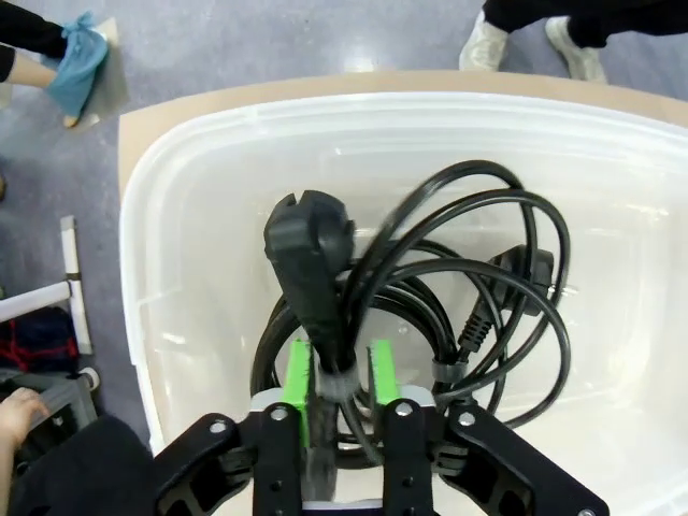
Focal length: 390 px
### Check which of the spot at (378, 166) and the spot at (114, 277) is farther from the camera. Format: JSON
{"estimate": "spot at (114, 277)"}

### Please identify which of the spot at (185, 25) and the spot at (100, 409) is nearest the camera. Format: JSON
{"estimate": "spot at (185, 25)"}

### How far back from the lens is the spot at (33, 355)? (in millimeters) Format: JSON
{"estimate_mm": 1104}

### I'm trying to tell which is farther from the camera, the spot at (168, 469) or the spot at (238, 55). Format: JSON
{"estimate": "spot at (238, 55)"}

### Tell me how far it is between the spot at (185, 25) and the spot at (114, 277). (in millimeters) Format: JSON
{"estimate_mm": 895}

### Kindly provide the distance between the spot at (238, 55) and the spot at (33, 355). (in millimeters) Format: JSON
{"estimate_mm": 1294}

